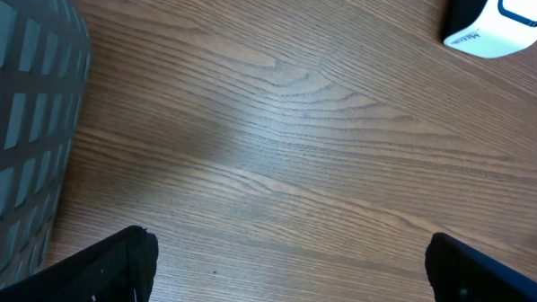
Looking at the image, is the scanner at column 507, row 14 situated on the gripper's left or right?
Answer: I'm going with right.
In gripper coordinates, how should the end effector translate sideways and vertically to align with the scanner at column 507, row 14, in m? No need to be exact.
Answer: Move 0.23 m to the right and 0.06 m up.
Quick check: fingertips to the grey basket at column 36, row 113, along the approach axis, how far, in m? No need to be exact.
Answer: About 0.08 m, forward only.
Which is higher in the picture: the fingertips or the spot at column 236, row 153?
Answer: In the picture, the spot at column 236, row 153 appears higher than the fingertips.
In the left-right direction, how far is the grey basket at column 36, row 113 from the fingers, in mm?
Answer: Should be 136 mm to the left.
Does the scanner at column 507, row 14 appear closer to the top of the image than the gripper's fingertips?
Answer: Yes.
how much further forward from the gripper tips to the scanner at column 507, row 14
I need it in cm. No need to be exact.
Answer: Close to 26 cm.
